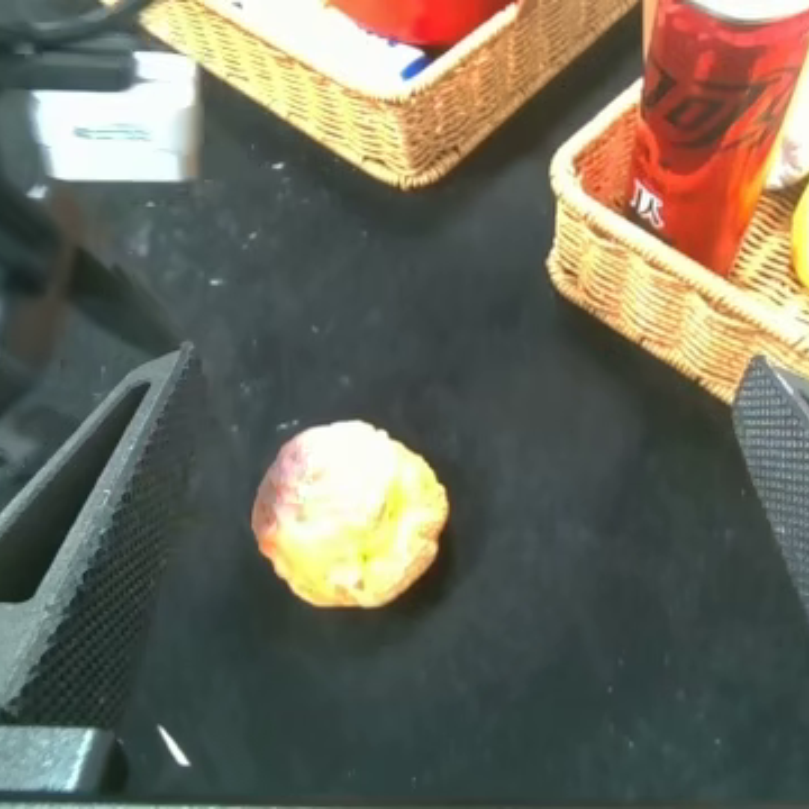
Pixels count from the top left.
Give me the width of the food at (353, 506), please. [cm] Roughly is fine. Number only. 7
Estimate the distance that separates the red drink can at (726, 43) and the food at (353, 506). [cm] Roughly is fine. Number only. 21
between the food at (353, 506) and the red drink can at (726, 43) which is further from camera food
